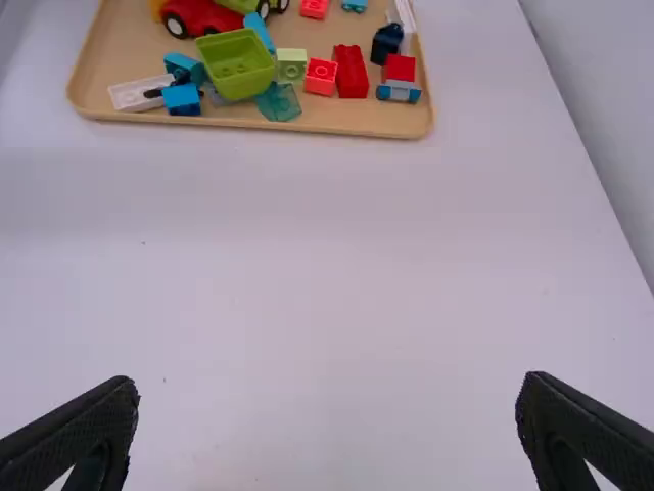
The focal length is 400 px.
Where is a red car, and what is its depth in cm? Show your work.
Position in the image: (185, 17)
Opposite edges: (161, 19), (242, 19)
Size in pixels = 242 - 161 = 81 px
Physical size ~ 9.1 cm
Depth = focal length * physical size / size in pixels = 400 * 9.1 / 81 = 44.9 cm
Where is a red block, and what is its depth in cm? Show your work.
Position in the image: (353, 84)
Opposite edges: (337, 73), (365, 69)
Size in pixels = sqrt((365 - 337)**2 + (73 - 69)**2) = 28 px
Physical size ~ 3.2 cm
Depth = focal length * physical size / size in pixels = 400 * 3.2 / 28 = 45.7 cm
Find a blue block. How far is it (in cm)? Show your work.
Position in the image: (180, 97)
Opposite edges: (165, 103), (199, 98)
Size in pixels = sqrt((199 - 165)**2 + (103 - 98)**2) = 34 px
Physical size ~ 3.2 cm
Depth = focal length * physical size / size in pixels = 400 * 3.2 / 34 = 37.6 cm
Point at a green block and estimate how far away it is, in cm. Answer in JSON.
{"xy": [291, 60], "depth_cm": 41.7}
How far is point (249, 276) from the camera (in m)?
0.337
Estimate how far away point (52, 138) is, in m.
0.377
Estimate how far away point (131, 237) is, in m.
0.340
